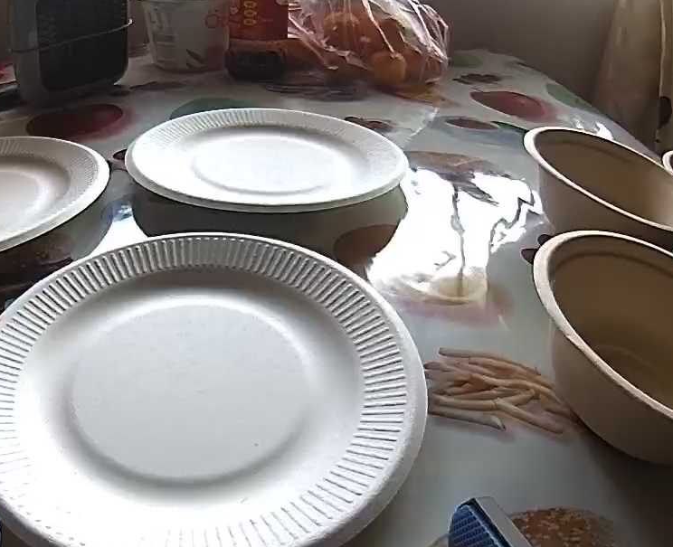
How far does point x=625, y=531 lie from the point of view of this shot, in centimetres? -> 17.2 cm
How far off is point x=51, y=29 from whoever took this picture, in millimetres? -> 397 mm
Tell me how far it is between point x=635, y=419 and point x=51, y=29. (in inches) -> 19.1 in
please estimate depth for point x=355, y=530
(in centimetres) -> 15.3 cm
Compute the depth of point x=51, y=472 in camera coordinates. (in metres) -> 0.156 m
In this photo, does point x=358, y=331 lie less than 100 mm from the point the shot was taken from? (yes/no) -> no
